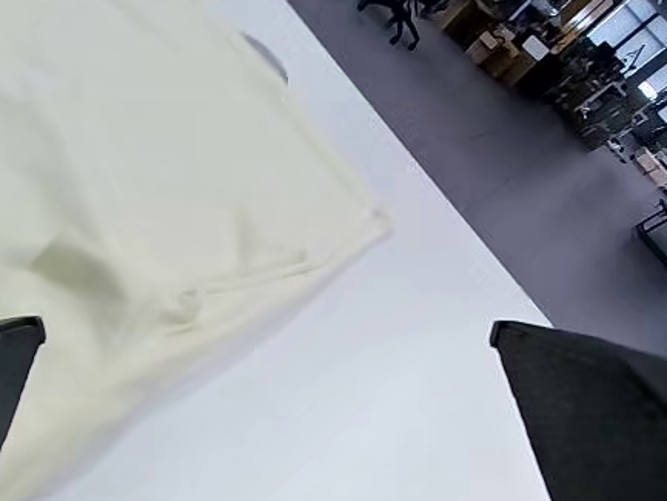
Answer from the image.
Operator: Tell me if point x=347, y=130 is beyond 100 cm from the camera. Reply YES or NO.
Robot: NO
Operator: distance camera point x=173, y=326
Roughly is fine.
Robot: 19 cm
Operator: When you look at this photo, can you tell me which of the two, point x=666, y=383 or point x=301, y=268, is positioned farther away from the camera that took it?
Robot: point x=301, y=268
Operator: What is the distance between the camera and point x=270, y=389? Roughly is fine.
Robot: 21 cm
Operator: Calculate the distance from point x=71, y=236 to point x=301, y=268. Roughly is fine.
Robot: 13 cm
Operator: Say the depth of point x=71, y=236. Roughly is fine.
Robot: 18 cm
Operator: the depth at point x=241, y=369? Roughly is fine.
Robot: 20 cm
